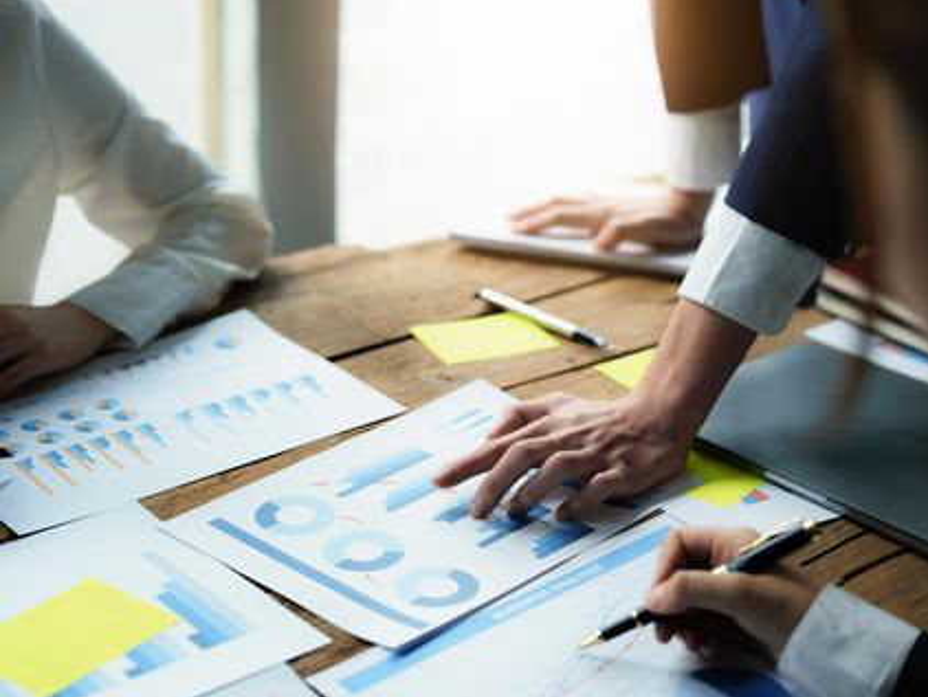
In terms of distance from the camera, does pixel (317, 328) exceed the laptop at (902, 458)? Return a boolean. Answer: true
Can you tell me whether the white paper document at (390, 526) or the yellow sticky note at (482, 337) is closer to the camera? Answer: the white paper document
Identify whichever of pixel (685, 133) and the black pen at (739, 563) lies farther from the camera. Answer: pixel (685, 133)
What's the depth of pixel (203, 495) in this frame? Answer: 3.9ft
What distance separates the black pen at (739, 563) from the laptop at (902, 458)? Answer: 0.7ft
